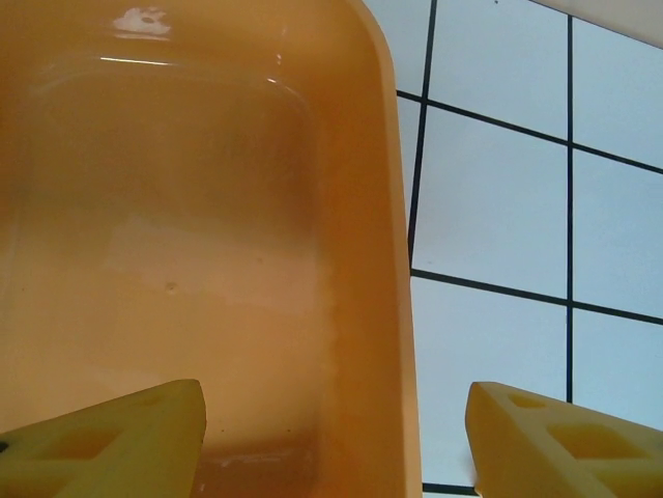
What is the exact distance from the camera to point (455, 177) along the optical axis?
0.745 ft

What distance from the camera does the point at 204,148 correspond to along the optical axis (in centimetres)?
19.4

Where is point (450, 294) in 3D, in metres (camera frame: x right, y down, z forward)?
(0.062, 0.022, 0.212)

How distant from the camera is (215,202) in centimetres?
19.0

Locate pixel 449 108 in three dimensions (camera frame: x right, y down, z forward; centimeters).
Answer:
(6.9, -8.3, 23.6)

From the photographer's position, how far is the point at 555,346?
0.724ft

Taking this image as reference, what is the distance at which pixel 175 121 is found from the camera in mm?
194

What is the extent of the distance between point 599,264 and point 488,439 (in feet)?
0.67

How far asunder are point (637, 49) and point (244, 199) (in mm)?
294

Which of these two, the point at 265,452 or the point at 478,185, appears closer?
the point at 265,452

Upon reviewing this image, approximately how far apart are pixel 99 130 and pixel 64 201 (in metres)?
0.04

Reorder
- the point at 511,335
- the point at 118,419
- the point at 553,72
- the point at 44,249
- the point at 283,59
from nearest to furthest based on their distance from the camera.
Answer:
the point at 118,419
the point at 44,249
the point at 283,59
the point at 511,335
the point at 553,72

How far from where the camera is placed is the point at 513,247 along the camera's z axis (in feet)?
0.74

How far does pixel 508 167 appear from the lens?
237 millimetres

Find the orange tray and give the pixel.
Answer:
[364,269]

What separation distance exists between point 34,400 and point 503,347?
0.21 metres

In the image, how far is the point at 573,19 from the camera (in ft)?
0.90

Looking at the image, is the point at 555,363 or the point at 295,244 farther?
the point at 555,363
